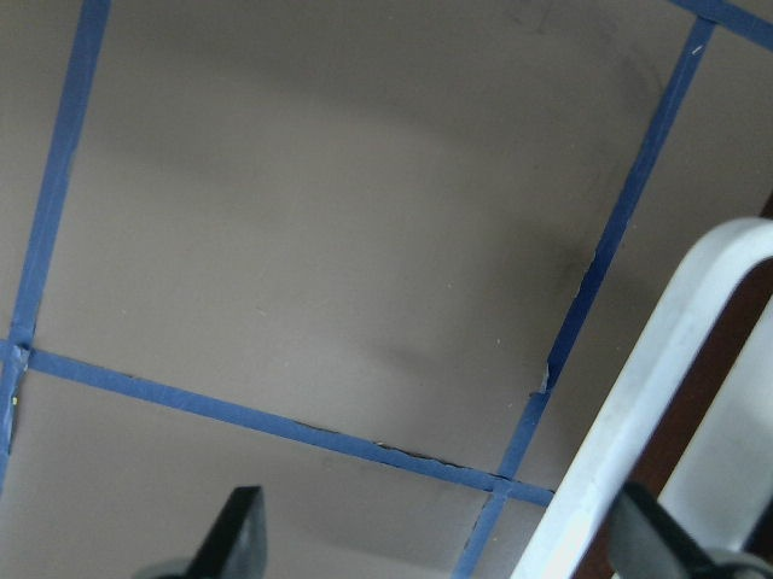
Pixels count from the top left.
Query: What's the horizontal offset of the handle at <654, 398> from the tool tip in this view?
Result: Right by 59 millimeters
